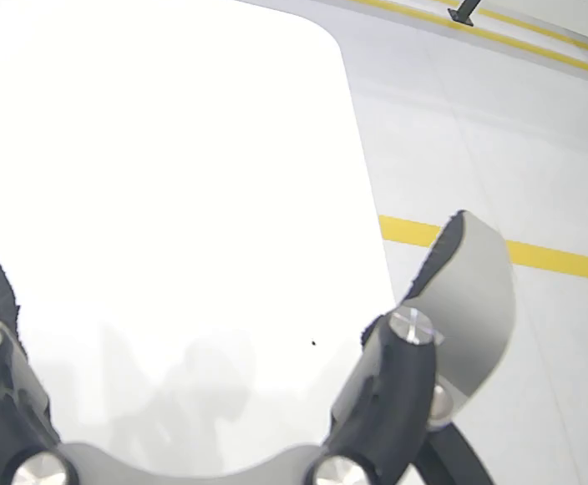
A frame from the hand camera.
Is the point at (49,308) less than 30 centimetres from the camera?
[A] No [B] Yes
B
